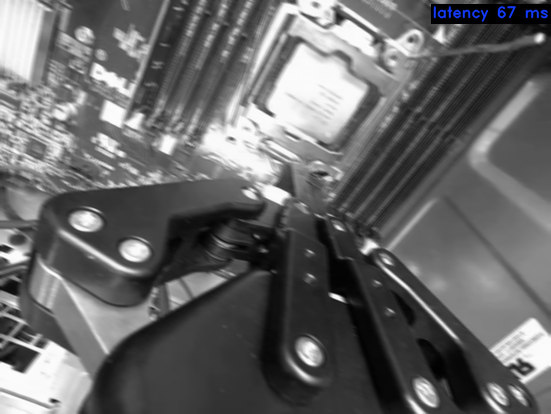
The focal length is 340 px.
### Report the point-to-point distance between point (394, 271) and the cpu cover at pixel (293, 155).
0.101 m.

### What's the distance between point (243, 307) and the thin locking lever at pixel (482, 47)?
0.127 m.

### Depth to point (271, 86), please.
0.181 m.

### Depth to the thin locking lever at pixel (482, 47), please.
0.125 m.

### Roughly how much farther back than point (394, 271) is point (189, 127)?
0.079 m.

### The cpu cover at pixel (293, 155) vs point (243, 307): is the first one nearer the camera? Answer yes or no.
No.

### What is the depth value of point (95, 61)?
0.184 m.

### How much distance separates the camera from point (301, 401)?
0.059 m.

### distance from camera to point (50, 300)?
0.069 m.

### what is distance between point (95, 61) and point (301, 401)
0.197 m.

